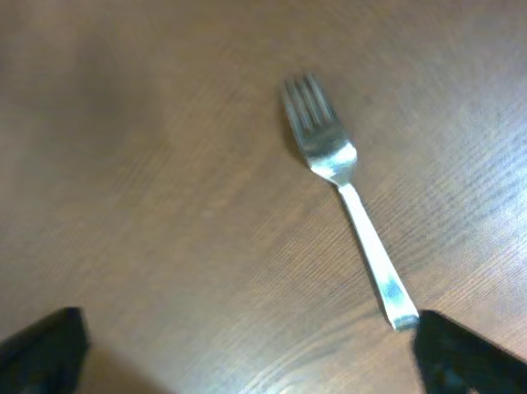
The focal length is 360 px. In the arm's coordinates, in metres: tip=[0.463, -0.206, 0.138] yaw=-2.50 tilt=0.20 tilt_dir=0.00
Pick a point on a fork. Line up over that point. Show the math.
Fork: at (327, 148)
Where the gripper would land: (284, 182)
Gap right in the picture ≈ 0.025 m
Gap up in the picture ≈ 0.024 m
Picture right, in the arm's axes = (cos(yaw), sin(yaw)) = (cos(-2.50), sin(-2.50)) = (-0.801, -0.598)
Picture up, in the arm's axes = (-sin(yaw), cos(yaw)) = (0.598, -0.801)
Move = gap right · picture right + gap up · picture up = 0.025 · (-0.801, -0.598) + 0.024 · (0.598, -0.801) = (-0.006, -0.034) m
Goal = tip + move = (0.463, -0.206) + (-0.006, -0.034) = (0.457, -0.240) m
Length of the move = √((-0.006)² + (-0.034)²) = 0.035 m
Already lined up (within 0.02 m)? 0.035 ≥ 0.02, so no
